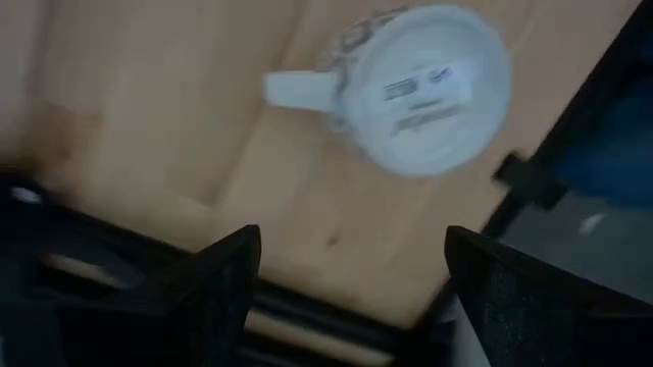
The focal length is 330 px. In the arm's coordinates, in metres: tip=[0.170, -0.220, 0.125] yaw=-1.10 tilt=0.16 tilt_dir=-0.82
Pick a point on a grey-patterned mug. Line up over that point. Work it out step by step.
Grey-patterned mug: at (423, 86)
Where the gripper would land: (315, 157)
Error right in the picture ~ 0.032 m
Error up in the picture ~ 0.049 m
Picture right, in the arm's axes = (cos(yaw), sin(yaw)) = (cos(-1.10), sin(-1.10)) = (0.454, -0.891)
Picture up, in the arm's axes = (-sin(yaw), cos(yaw)) = (0.891, 0.454)
Move = error right * picture right + error up * picture up = 0.032 * (0.454, -0.891) + 0.049 * (0.891, 0.454) = (0.058, -0.006) m
Target = tip + move = (0.170, -0.220) + (0.058, -0.006) = (0.228, -0.226) m
Length of the move = sqrt(0.058**2 + (-0.006)**2) = 0.058 m
Lined up before moving (within 0.02 m)? 0.058 >= 0.02, so no
